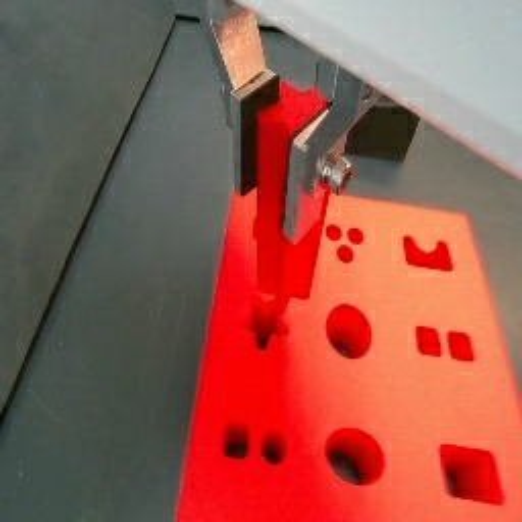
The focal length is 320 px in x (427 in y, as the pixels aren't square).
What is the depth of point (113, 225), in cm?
35.1
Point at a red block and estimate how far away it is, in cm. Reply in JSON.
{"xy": [386, 392], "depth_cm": 22.7}
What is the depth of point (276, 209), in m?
0.153
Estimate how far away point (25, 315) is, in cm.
28.0
